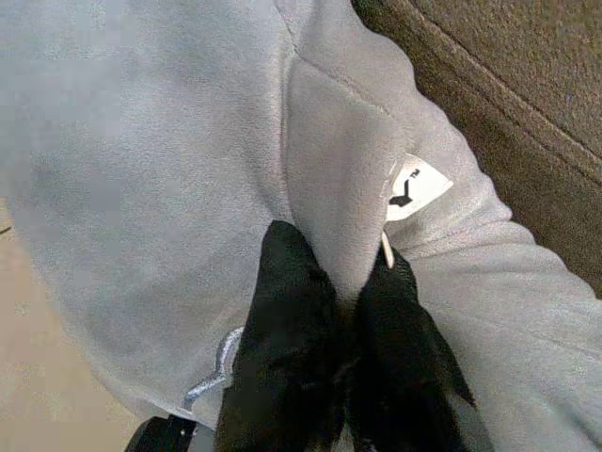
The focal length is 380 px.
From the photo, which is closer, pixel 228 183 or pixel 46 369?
pixel 228 183

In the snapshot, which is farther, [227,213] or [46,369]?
[46,369]

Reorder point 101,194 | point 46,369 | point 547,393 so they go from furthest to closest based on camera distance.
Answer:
point 46,369 → point 101,194 → point 547,393

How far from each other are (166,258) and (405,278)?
7.3 cm

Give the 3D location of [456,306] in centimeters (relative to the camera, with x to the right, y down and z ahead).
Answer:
(4.2, 2.3, 10.5)

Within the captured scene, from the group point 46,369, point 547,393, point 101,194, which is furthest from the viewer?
point 46,369

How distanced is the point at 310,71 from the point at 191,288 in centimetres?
6.8

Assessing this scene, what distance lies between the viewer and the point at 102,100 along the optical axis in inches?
4.32

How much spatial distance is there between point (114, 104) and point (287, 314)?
0.278ft

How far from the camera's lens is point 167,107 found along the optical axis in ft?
0.348

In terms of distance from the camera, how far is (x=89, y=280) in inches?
4.92

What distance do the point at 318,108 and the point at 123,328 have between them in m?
0.093

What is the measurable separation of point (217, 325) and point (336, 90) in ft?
0.231

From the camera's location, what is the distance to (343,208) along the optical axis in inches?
2.85

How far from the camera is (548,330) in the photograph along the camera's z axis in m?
0.099

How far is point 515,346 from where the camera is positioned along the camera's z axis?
95 millimetres

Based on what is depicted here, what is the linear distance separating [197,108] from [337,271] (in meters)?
0.064

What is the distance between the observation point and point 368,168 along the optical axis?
0.232 feet

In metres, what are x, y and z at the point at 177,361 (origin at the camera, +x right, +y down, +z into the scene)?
(-0.038, 0.042, 0.115)

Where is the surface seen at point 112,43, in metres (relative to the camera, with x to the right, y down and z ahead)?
(-0.055, -0.052, 0.110)

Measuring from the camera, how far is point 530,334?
0.321 feet

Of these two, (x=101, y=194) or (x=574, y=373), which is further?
(x=101, y=194)

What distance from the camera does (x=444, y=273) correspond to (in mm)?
113
